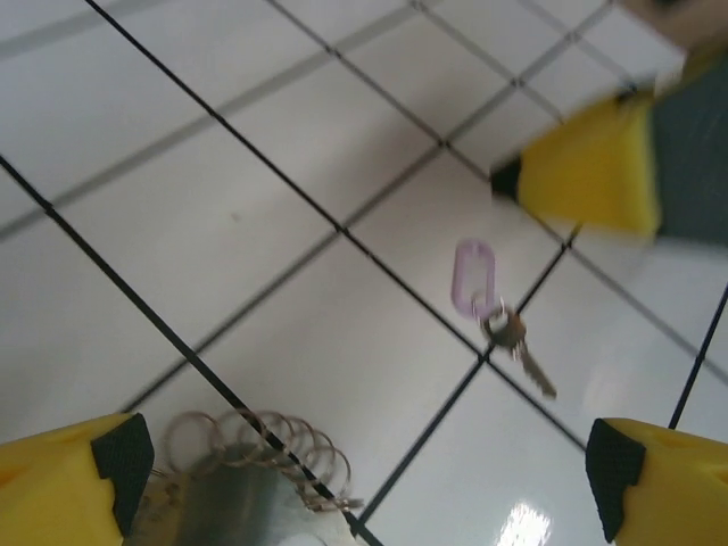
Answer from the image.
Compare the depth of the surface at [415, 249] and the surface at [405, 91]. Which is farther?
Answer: surface at [405, 91]
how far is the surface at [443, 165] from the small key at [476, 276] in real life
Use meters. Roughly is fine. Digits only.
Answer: 0.08
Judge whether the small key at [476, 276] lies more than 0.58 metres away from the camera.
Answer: no
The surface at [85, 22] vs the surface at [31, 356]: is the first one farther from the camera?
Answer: yes
